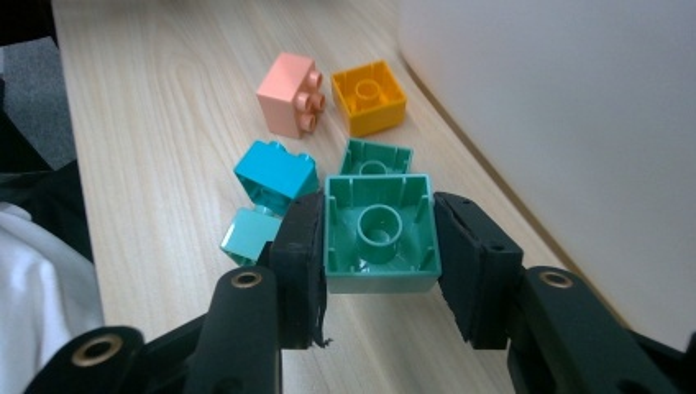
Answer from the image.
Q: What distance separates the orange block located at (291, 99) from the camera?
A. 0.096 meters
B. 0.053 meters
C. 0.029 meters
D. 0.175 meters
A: D
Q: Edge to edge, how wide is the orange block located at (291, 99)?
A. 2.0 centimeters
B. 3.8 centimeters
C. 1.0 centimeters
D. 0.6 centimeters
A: B
